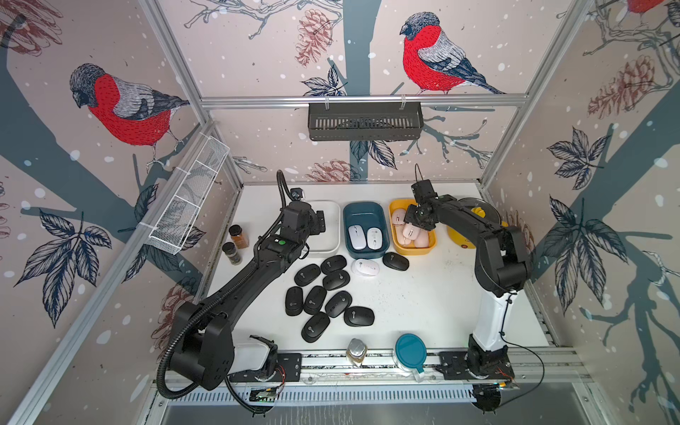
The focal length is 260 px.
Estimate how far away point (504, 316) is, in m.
0.586
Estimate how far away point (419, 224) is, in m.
0.905
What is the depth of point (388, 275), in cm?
93.9
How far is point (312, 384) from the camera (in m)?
0.723
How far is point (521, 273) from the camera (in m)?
0.541
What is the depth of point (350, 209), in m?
1.061
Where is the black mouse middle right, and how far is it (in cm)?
(342, 299), 85.1 cm
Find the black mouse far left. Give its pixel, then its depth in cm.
(294, 295), 87.0 cm
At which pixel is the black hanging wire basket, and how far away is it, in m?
(394, 124), 1.072 m
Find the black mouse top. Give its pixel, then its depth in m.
(332, 264), 0.939 m
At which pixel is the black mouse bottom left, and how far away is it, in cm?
(312, 329), 79.0 cm
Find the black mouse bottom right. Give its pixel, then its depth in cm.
(355, 316), 81.3 cm
